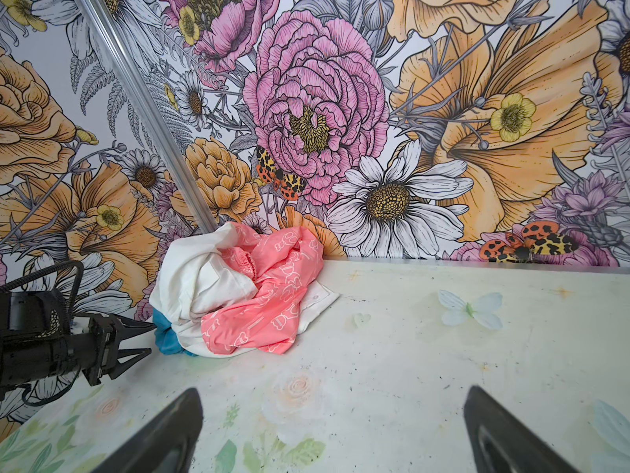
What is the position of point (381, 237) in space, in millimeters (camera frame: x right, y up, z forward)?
(165, -5, 637)

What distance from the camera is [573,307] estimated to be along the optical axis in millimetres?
372

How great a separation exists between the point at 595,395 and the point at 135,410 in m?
0.693

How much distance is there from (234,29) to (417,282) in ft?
2.013

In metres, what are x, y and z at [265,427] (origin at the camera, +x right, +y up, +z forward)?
(-0.070, -0.260, 0.377)

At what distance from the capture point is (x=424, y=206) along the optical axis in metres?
0.546

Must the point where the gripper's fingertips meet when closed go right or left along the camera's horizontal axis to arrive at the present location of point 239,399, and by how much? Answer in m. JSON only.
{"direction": "left", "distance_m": 0.127}

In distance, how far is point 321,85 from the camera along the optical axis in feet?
1.770

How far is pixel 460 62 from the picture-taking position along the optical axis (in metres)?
0.410

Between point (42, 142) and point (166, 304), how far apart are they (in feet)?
1.481

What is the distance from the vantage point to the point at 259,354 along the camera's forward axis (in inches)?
19.61

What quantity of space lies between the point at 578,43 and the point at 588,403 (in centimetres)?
42.2

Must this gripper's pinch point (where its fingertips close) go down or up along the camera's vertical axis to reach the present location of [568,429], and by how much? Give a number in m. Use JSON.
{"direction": "down", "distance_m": 0.141}

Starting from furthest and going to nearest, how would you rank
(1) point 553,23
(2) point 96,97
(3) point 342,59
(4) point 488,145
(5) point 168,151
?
(5) point 168,151 > (2) point 96,97 > (3) point 342,59 > (4) point 488,145 > (1) point 553,23

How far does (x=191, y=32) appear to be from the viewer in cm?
63.1

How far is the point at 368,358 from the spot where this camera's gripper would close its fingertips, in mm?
359

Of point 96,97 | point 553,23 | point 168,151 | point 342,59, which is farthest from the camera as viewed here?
point 168,151

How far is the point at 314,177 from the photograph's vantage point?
0.653 metres

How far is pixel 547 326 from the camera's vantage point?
361 millimetres

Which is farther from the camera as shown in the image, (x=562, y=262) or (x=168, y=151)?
(x=168, y=151)

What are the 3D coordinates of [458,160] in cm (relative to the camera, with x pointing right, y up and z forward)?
(26.5, 12.8, 47.3)

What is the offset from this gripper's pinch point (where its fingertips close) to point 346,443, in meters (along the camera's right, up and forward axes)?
(0.036, -0.192, 0.232)

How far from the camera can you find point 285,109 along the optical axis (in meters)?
0.604

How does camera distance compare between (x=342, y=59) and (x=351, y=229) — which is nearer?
(x=342, y=59)

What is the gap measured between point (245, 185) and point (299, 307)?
0.397 m

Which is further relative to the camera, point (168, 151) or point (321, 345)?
point (168, 151)

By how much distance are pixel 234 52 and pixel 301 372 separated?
2.040ft
